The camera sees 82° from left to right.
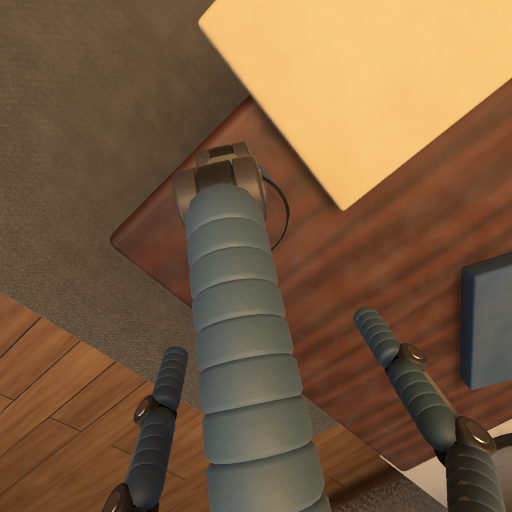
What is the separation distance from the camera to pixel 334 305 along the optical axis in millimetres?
389

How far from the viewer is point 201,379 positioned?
0.143 feet

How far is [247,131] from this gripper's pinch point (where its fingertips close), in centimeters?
17.8

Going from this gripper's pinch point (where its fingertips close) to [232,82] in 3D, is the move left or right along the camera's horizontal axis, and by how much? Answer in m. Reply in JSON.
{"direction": "left", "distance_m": 0.051}

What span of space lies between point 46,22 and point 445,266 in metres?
0.799

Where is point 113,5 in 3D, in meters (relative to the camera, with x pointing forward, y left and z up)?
(0.548, 0.266, 0.468)

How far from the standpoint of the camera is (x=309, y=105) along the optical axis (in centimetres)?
25.8

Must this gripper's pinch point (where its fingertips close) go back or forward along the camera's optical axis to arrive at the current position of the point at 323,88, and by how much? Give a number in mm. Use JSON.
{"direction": "forward", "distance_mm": 78}

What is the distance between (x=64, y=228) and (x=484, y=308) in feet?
2.820

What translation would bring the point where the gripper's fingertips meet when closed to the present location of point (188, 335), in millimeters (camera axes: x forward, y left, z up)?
(742, 213, -229)

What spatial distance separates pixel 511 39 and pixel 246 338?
14.06 inches

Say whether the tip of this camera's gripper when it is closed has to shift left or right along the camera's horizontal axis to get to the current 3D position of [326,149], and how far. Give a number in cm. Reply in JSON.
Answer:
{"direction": "right", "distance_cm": 6.5}

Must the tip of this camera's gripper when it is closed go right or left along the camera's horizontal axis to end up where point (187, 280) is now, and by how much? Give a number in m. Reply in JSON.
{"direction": "left", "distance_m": 0.084}

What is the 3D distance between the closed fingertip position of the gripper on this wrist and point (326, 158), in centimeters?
16.8

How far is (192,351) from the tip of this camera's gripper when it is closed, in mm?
851

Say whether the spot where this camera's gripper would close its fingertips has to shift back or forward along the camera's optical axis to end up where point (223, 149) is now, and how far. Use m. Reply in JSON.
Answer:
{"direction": "back", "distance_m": 0.077}

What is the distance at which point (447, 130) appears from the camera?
29.9 cm

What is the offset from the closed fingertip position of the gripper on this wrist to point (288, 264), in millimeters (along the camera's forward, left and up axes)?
(180, -37, 9)

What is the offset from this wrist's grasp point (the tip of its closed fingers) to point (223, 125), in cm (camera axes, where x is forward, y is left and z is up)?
(11.0, 3.3, 14.6)

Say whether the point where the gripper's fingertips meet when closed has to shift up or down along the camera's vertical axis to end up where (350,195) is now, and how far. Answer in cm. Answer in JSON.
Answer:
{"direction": "up", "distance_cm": 8.1}
